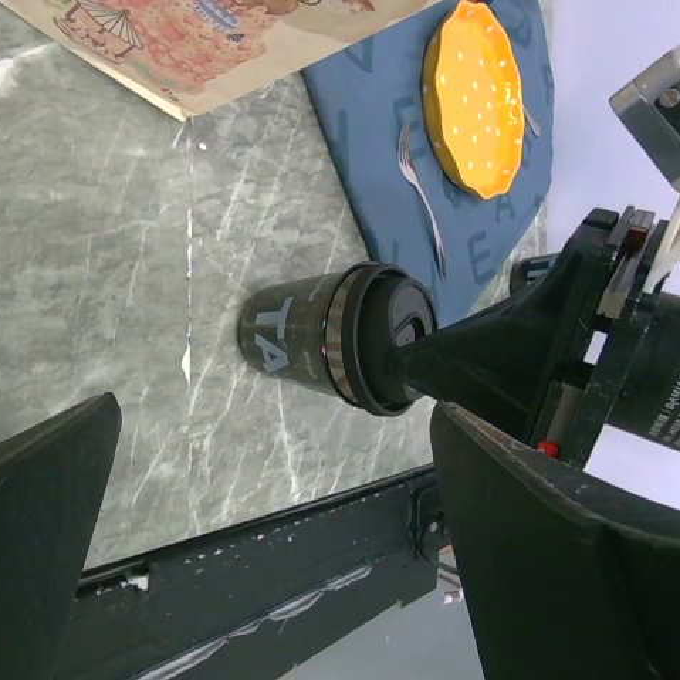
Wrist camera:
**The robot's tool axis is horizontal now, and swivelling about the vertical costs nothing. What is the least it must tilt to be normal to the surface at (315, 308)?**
around 6 degrees

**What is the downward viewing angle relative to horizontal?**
around 40 degrees

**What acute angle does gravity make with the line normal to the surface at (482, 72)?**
around 1 degree

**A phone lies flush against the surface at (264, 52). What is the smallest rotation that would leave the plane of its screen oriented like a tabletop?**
around 90 degrees

